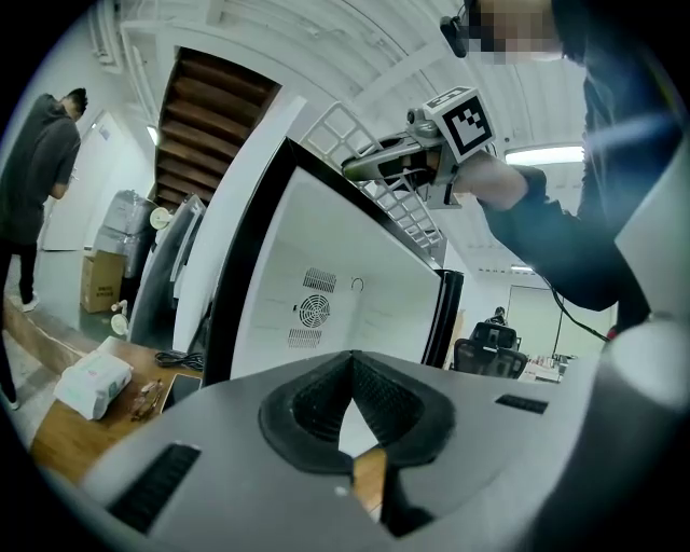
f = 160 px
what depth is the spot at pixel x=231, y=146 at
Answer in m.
Approximately 1.403 meters.
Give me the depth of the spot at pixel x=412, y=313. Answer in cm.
Approximately 39.6 centimeters.
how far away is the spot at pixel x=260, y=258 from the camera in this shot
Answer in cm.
Approximately 12.2 centimeters.
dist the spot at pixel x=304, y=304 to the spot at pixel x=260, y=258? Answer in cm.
Approximately 27.1 centimeters.
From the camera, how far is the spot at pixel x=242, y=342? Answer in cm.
Approximately 11.8 centimeters.
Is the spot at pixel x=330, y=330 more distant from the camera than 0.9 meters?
No.
